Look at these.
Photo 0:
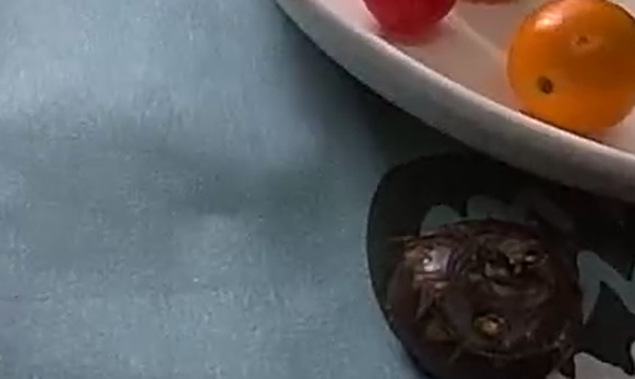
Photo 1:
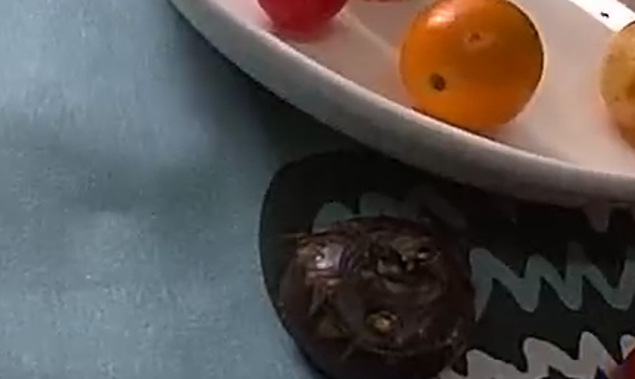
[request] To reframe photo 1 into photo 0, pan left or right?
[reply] left
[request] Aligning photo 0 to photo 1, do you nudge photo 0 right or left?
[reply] left
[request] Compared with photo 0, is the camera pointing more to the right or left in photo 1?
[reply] right
